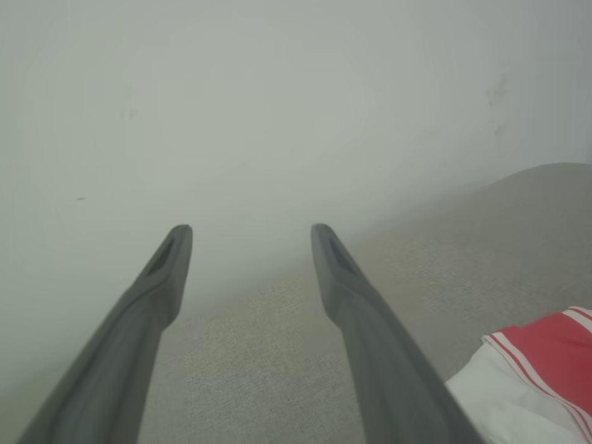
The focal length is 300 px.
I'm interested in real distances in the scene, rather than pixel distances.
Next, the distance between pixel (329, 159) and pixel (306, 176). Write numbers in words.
Fifty-three millimetres
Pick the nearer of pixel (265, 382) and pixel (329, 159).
Pixel (265, 382)
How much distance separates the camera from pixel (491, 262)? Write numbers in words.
Three hundred eighty-eight millimetres
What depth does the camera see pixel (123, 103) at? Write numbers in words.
Three hundred eighty-five millimetres
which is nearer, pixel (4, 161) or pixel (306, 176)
Pixel (4, 161)
